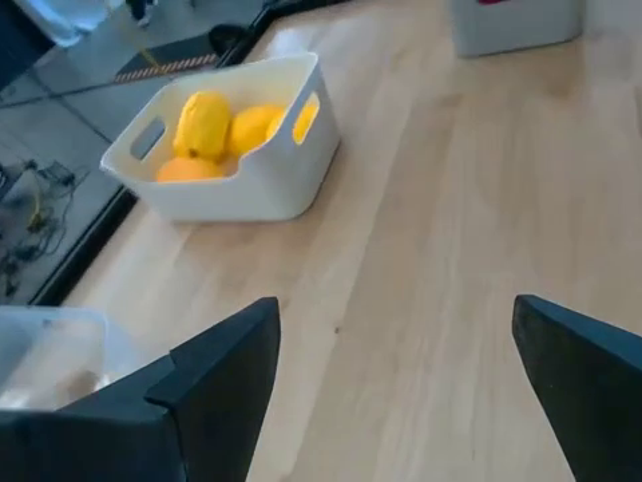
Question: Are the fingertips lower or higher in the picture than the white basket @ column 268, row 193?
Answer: lower

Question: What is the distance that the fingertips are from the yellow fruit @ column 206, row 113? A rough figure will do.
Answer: 36 cm

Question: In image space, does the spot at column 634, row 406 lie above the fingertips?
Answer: no

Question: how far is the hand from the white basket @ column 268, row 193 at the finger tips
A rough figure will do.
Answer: 26 cm

